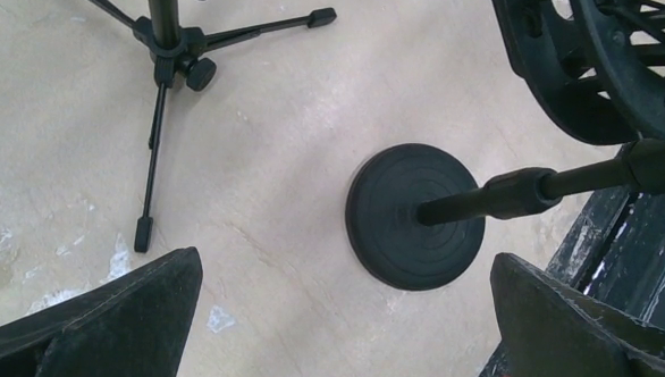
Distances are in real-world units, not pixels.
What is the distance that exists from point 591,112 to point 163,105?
25.2 cm

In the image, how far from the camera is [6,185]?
0.989ft

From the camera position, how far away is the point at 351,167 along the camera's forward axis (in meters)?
0.362

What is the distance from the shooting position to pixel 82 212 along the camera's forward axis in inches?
12.23

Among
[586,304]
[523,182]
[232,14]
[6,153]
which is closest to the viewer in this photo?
[586,304]

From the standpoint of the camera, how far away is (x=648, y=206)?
0.433 m

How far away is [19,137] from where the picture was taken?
0.307 meters

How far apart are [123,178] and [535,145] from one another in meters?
0.321

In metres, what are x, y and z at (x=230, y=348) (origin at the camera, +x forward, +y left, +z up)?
(0.323, 0.065, -0.103)

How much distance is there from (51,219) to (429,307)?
258 mm

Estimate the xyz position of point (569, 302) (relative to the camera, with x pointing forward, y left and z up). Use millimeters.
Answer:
(96, -48, -23)

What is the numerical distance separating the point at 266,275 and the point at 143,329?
0.224 m

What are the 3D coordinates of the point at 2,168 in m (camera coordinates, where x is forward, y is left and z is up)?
(0.302, 0.194, 0.012)

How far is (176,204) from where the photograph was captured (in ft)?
1.068

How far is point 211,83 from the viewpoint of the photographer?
0.342m

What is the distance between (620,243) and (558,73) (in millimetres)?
351

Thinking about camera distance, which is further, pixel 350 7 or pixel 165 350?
pixel 350 7

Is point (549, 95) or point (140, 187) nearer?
point (549, 95)

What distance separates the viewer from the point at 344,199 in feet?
1.171

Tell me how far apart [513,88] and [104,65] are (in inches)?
12.41

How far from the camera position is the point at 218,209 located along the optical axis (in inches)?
13.08

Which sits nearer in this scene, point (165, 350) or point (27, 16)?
point (165, 350)

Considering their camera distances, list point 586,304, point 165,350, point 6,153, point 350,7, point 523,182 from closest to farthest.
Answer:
point 586,304 → point 165,350 → point 523,182 → point 6,153 → point 350,7
